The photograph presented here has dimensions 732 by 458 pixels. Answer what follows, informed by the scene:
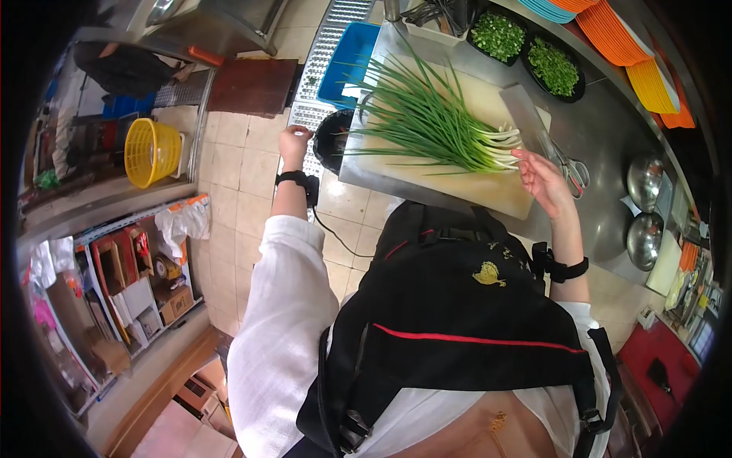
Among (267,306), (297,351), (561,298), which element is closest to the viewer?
(297,351)

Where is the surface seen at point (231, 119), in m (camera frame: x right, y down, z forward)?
(-0.943, -0.736, 1.234)

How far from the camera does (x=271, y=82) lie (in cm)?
116.5

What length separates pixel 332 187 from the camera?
136.5 centimetres

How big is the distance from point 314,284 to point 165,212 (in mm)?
1408

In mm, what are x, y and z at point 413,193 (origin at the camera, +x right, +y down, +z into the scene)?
(97, -85, 547)

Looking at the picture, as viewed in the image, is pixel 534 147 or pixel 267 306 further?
pixel 534 147

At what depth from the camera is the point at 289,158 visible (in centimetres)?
44.8

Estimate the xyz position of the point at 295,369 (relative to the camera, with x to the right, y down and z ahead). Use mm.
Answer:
(-56, 103, 142)

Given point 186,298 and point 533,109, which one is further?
point 186,298

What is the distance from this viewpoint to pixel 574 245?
27.2 cm

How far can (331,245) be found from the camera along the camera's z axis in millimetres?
1442

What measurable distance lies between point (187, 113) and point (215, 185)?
717 mm

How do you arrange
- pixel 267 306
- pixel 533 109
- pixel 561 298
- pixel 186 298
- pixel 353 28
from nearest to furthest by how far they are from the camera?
pixel 267 306, pixel 561 298, pixel 533 109, pixel 353 28, pixel 186 298

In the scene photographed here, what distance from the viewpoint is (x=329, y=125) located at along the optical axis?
3.012 ft

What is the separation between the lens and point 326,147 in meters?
0.931

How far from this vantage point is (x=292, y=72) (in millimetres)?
1136

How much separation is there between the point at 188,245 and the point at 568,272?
226.3 centimetres

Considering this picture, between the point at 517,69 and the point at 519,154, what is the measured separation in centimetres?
29.5

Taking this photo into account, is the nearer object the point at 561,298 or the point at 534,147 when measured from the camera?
the point at 561,298

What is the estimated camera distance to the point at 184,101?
1240mm

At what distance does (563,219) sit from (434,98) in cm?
32.8

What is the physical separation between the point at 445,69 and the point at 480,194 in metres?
0.303
